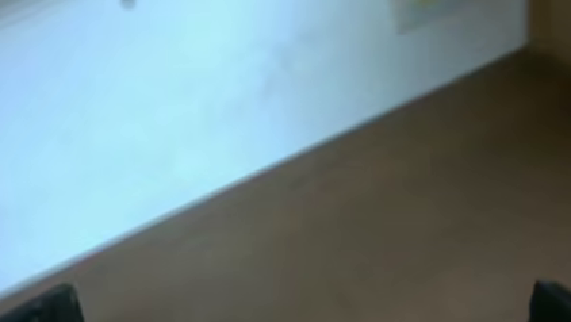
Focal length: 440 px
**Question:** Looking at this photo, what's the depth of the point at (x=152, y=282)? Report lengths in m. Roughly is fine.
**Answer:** 0.62

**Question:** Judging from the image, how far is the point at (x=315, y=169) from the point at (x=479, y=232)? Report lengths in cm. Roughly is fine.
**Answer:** 26

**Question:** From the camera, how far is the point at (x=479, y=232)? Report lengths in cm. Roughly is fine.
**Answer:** 51

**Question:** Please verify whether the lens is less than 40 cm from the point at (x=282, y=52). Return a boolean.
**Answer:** false

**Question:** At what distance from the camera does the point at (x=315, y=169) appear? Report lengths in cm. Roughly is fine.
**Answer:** 68

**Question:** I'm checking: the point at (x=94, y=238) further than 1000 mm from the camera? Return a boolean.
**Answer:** false

